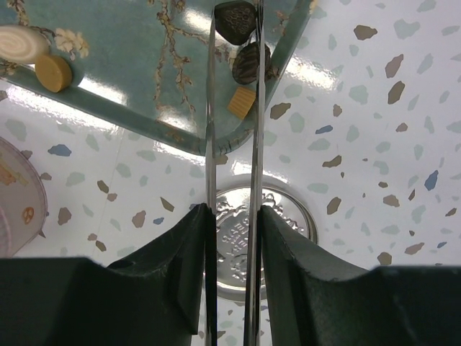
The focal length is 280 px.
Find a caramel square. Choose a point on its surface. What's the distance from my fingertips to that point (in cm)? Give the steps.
Where the fingertips would meet: pixel (233, 211), depth ≈ 14.9 cm
Caramel square: pixel (242, 102), depth ≈ 22.5 cm
Ahead = object depth − fingertip depth = 22.5 − 14.9 = 7.6 cm
Right of the fingertips ≈ 0.6 cm
Down from the fingertips ≈ -7.7 cm
Straight-line distance = √(ahead² + right² + down²) = √(7.6² + 0.6² + (-7.7)²) = 10.8 cm
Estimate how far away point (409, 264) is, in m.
0.323
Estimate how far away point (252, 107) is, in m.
0.233
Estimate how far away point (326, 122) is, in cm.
25.7
